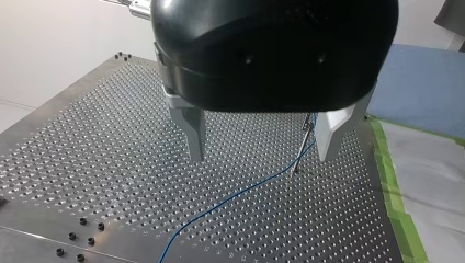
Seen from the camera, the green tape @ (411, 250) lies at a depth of 606 millimeters.
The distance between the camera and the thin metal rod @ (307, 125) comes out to 675 millimeters.
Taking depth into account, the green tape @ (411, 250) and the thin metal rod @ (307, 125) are 296 millimeters apart.
